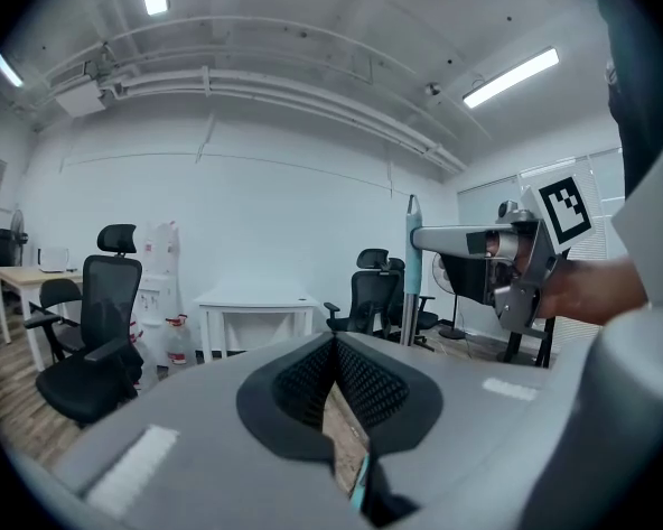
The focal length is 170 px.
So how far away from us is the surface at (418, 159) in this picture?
~2.38 m
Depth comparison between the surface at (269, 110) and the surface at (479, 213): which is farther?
The surface at (479, 213)
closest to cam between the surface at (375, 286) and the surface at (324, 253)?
The surface at (375, 286)
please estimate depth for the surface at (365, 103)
~1.80 m
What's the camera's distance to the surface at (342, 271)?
~1.88 m
